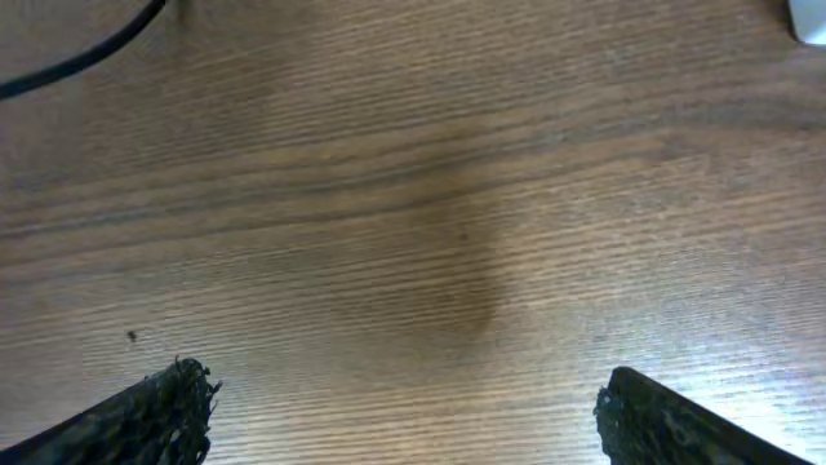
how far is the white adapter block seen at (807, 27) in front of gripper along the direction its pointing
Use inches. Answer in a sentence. For the fingertips to be even with the white adapter block seen at (807, 27), the arm must advance 2.7in.
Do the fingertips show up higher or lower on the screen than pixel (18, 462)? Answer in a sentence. In the shot, the fingertips appear higher than pixel (18, 462).
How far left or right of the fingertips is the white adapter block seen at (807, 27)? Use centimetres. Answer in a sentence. Laterally, the white adapter block seen at (807, 27) lies away from the gripper tips by 11.9cm right.
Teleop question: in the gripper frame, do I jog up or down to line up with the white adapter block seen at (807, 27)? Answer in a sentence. In the gripper frame, the vertical direction toward the white adapter block seen at (807, 27) is up.
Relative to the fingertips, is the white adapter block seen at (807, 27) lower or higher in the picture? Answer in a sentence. In the picture, the white adapter block seen at (807, 27) appears higher than the fingertips.
